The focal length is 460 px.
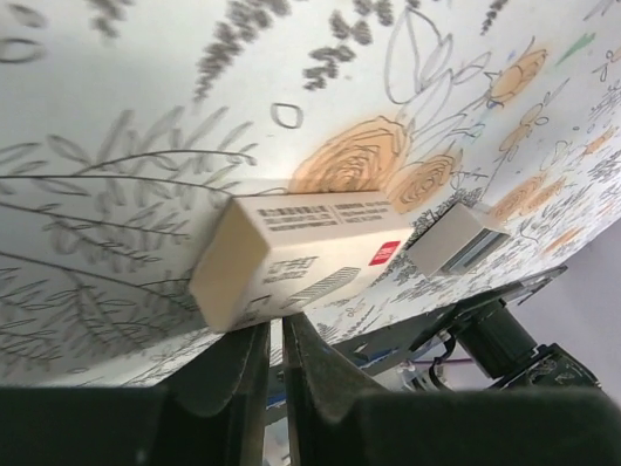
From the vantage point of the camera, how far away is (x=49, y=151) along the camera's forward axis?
6.3 cm

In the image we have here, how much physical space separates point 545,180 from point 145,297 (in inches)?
8.24

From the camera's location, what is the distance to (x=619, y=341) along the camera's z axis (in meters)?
0.67

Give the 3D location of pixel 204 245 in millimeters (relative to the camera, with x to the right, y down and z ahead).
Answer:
(-24, 3, 104)

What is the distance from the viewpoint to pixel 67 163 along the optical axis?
0.07m

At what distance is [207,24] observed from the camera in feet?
0.21

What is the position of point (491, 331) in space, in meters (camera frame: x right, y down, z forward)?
(0.184, 0.101, 0.476)

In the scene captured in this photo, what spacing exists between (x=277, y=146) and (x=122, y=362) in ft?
0.25

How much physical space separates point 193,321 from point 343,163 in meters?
0.06

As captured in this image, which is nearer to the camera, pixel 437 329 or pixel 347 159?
pixel 347 159

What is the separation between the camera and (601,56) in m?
0.15

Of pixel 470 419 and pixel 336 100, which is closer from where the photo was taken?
pixel 470 419

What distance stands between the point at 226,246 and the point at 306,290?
0.03 metres

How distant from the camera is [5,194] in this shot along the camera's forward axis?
0.207ft

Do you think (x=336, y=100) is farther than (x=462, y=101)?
No

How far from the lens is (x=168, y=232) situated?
3.62 inches

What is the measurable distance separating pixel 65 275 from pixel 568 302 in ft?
2.54

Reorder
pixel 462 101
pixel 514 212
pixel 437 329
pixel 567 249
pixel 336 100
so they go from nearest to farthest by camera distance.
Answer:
pixel 336 100 → pixel 462 101 → pixel 514 212 → pixel 437 329 → pixel 567 249

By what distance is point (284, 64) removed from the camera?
76 millimetres

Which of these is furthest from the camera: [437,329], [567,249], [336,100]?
[567,249]

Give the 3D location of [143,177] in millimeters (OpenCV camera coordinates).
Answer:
(-28, -9, 77)

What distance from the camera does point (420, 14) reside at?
3.42 inches

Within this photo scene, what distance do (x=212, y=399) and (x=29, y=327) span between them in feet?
0.15
